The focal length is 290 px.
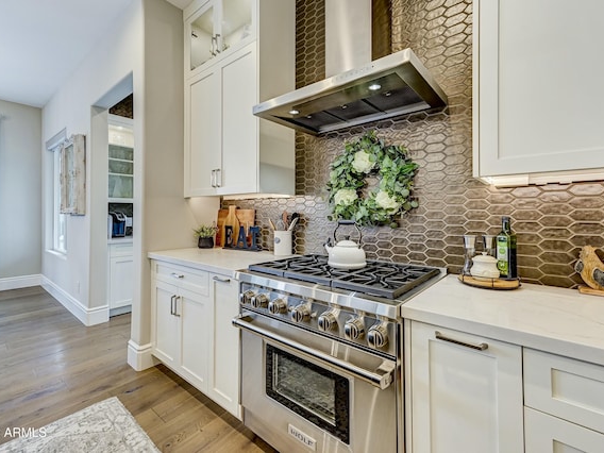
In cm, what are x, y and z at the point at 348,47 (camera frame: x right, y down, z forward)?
(26, -101, 163)

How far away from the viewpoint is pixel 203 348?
187cm

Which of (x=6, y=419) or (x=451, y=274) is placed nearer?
(x=451, y=274)

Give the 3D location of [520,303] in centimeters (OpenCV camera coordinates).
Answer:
(79, 28, 103)

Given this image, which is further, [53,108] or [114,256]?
[53,108]

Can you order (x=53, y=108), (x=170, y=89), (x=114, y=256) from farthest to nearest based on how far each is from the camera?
(x=53, y=108), (x=114, y=256), (x=170, y=89)

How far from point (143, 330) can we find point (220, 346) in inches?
40.5

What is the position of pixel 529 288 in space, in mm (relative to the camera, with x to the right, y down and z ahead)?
(980, 268, 1222)

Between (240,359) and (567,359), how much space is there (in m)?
1.39

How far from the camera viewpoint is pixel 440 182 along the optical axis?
1567 mm

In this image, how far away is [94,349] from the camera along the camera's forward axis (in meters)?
2.80

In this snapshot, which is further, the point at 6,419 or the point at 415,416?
the point at 6,419

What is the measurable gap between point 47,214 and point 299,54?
5104 millimetres

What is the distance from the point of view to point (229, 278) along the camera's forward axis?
1.68 meters

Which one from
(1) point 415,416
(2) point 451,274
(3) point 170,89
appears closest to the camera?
(1) point 415,416

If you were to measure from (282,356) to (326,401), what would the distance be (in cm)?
29

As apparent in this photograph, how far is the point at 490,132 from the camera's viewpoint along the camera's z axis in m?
1.13

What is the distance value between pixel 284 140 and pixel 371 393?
5.52ft

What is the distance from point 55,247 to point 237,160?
4.46 meters

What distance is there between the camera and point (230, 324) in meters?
1.69

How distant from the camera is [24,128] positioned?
4.95 metres

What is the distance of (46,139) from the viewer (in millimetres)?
4873

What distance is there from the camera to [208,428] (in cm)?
174
